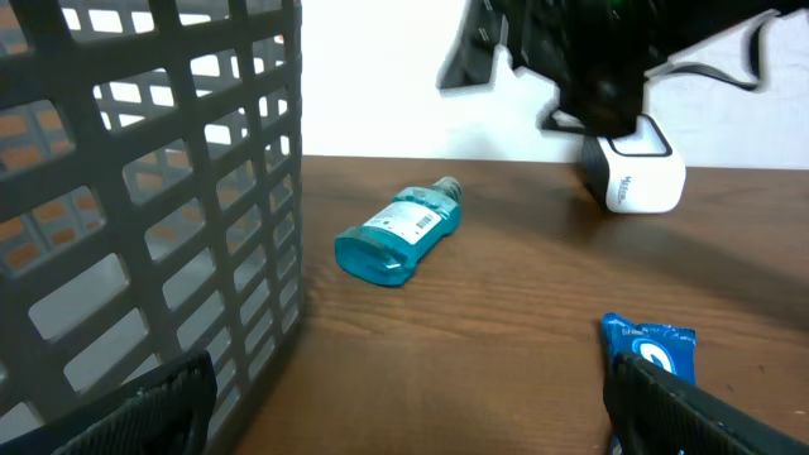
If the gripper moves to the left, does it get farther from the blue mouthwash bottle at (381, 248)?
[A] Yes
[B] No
[B] No
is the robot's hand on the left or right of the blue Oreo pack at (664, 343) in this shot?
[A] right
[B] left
[B] left
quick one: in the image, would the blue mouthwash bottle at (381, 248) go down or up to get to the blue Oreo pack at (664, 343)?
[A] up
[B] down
[B] down
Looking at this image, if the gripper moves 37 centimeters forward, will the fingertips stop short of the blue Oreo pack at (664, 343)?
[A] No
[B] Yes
[A] No
